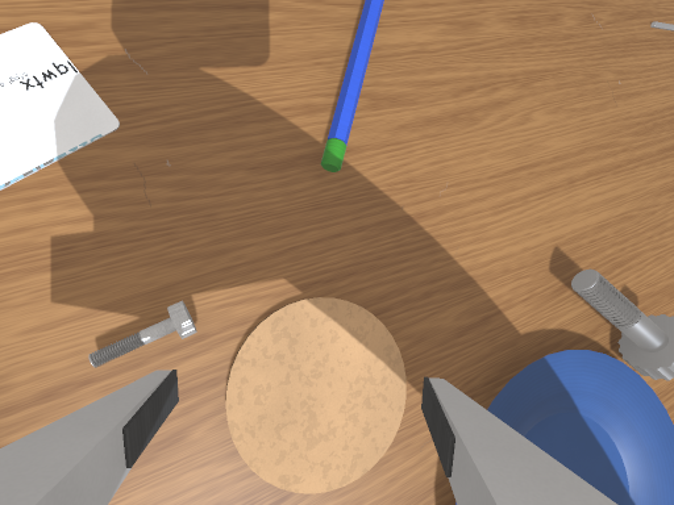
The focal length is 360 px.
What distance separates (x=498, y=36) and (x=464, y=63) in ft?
0.127

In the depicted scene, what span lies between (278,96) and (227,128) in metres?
0.032

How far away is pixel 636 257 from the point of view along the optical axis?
9.82 inches

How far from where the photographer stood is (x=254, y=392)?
0.155 meters

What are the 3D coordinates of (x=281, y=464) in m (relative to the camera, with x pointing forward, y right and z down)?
(0.154, -0.024, 0.091)

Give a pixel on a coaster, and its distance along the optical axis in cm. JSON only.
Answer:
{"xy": [316, 395], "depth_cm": 16.3}

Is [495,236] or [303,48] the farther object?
[495,236]

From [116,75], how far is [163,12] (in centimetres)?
4.0

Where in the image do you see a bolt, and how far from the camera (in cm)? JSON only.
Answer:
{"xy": [149, 334], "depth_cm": 14.0}

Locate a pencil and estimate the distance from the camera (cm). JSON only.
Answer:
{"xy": [352, 87], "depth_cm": 18.5}

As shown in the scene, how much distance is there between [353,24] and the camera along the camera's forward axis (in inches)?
7.96

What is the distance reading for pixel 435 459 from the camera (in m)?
0.182

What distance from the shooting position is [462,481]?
8.4 cm

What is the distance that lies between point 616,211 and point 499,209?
0.332 feet

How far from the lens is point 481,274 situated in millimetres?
206

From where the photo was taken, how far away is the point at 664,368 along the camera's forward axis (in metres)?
0.203

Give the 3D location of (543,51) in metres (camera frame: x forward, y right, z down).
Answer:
(0.248, 0.142, -0.138)

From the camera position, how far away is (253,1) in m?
0.185

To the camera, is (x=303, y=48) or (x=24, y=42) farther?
(x=303, y=48)
